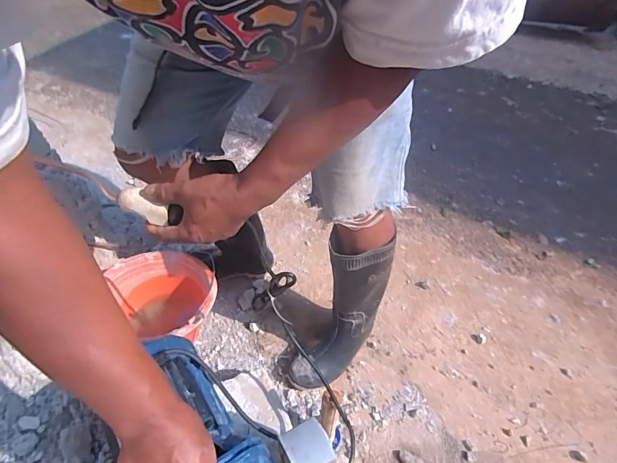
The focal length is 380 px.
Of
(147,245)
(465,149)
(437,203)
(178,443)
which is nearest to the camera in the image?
(178,443)

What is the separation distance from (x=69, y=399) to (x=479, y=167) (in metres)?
1.50

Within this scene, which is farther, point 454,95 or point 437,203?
point 454,95

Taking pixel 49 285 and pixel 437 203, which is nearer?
pixel 49 285

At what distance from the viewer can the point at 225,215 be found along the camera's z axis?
424mm

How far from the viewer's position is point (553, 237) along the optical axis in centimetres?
126.6

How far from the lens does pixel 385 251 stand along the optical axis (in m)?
0.70

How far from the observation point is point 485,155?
1.56 metres

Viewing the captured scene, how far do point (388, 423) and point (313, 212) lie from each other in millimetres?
685

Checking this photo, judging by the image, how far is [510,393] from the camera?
92.0 centimetres

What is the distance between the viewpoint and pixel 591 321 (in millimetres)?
1046

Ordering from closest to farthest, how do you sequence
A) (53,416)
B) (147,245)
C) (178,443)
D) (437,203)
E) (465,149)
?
(178,443) < (53,416) < (147,245) < (437,203) < (465,149)

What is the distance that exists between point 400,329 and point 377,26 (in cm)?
85.1

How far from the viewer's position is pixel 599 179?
1.48 meters

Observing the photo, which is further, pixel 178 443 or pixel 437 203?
pixel 437 203

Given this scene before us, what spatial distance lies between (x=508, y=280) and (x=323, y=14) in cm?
107.5

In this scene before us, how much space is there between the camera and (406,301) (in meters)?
1.07

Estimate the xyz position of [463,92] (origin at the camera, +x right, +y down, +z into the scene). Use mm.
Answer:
(758, -680, 1851)

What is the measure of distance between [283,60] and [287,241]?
0.87m

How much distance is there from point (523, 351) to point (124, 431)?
994 mm

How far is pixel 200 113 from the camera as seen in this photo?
0.65 metres

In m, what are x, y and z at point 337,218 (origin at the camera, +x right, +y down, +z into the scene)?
(0.047, -0.021, 0.616)

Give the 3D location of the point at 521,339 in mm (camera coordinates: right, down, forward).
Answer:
(572, 291, 1016)
